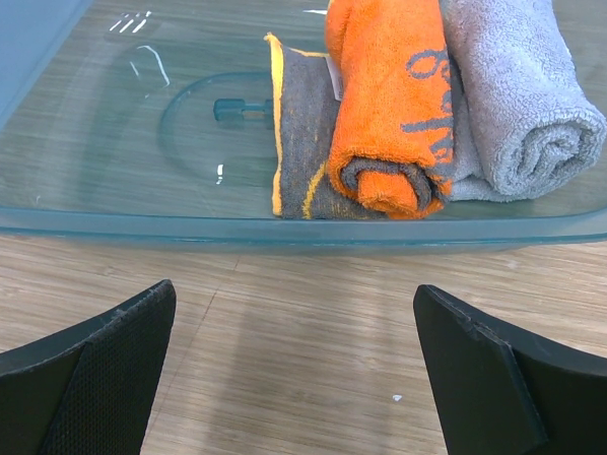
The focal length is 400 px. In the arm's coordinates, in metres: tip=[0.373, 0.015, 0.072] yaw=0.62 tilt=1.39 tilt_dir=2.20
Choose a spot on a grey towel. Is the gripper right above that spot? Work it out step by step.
Grey towel: pixel (529, 131)
Where the gripper would land: (305, 339)
Offset right in the image: about 0.103 m
Offset up in the image: about 0.074 m
Image right, in the arm's axes = (cos(yaw), sin(yaw)) = (cos(0.62), sin(0.62)) = (0.814, 0.581)
Image up, in the arm's axes = (-sin(yaw), cos(yaw)) = (-0.581, 0.814)
Move = offset right * image right + offset up * image up = 0.103 * (0.814, 0.581) + 0.074 * (-0.581, 0.814) = (0.041, 0.120) m
Goal = tip + move = (0.373, 0.015) + (0.041, 0.120) = (0.414, 0.135) m
Length of the move = sqrt(0.041^2 + 0.120^2) = 0.127 m
Lined up (within 0.02 m)? 0.127 >= 0.02, so no
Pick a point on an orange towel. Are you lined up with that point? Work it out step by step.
Orange towel: pixel (387, 48)
Where the gripper would land: (305, 339)
Offset right in the image: about 0.043 m
Offset up in the image: about 0.117 m
Image right, in the arm's axes = (cos(yaw), sin(yaw)) = (cos(0.62), sin(0.62)) = (0.814, 0.581)
Image up, in the arm's axes = (-sin(yaw), cos(yaw)) = (-0.581, 0.814)
Move = offset right * image right + offset up * image up = 0.043 * (0.814, 0.581) + 0.117 * (-0.581, 0.814) = (-0.033, 0.120) m
Goal = tip + move = (0.373, 0.015) + (-0.033, 0.120) = (0.340, 0.135) m
Length of the move = sqrt((-0.033)^2 + 0.120^2) = 0.124 m
Lined up (within 0.02 m)? 0.124 >= 0.02, so no
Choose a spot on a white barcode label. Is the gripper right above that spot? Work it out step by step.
White barcode label: pixel (335, 75)
Where the gripper would land: (305, 339)
Offset right in the image: about 0.019 m
Offset up in the image: about 0.137 m
Image right, in the arm's axes = (cos(yaw), sin(yaw)) = (cos(0.62), sin(0.62)) = (0.814, 0.581)
Image up, in the arm's axes = (-sin(yaw), cos(yaw)) = (-0.581, 0.814)
Move = offset right * image right + offset up * image up = 0.019 * (0.814, 0.581) + 0.137 * (-0.581, 0.814) = (-0.064, 0.123) m
Goal = tip + move = (0.373, 0.015) + (-0.064, 0.123) = (0.309, 0.138) m
Length of the move = sqrt((-0.064)^2 + 0.123^2) = 0.139 m
Lined up (within 0.02 m)? 0.139 >= 0.02, so no
